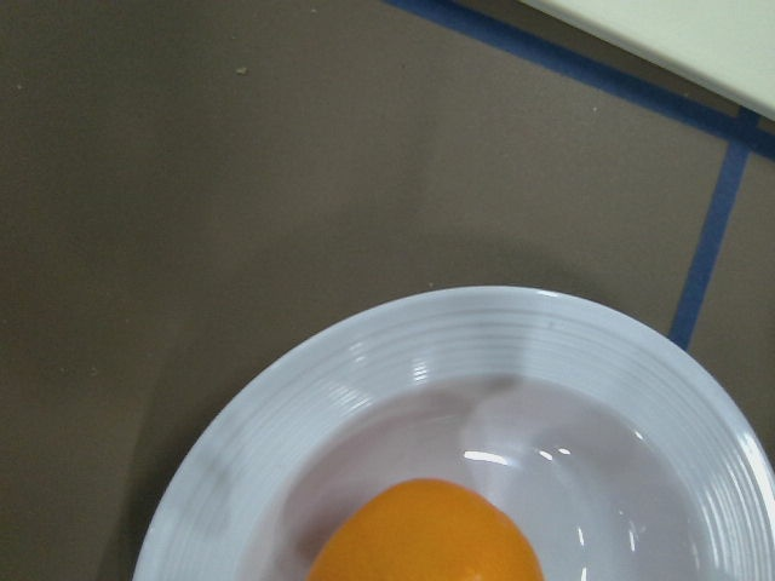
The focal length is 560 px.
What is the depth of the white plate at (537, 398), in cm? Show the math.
True size: about 18.1 cm
Edge pixels: (204, 433), (752, 433)
Size in the image = 752 - 204 = 548 px
Depth = focal length * true size / size in the image = 560 * 18.1 / 548 = 18.5 cm
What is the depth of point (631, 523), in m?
0.210
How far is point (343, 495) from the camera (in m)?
0.186
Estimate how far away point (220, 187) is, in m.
0.199
